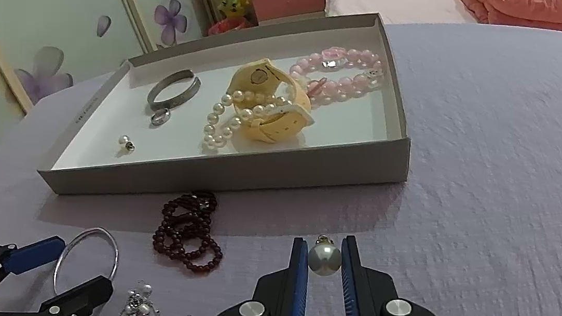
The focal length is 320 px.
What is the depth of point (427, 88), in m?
0.260
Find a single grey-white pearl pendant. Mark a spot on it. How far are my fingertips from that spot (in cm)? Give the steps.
Where the fingertips would meet: at (327, 255), depth ≈ 12.9 cm
Single grey-white pearl pendant: at (324, 258), depth ≈ 11.7 cm
Ahead = object depth − fingertip depth = 11.7 − 12.9 = -1.2 cm
Right of the fingertips ≈ -0.1 cm
Down from the fingertips ≈ -0.2 cm
Straight-line distance = √(ahead² + right² + down²) = √((-1.2)² + (-0.1)² + (-0.2)²) = 1.2 cm
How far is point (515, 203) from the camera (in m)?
0.169
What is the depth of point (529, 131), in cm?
20.8
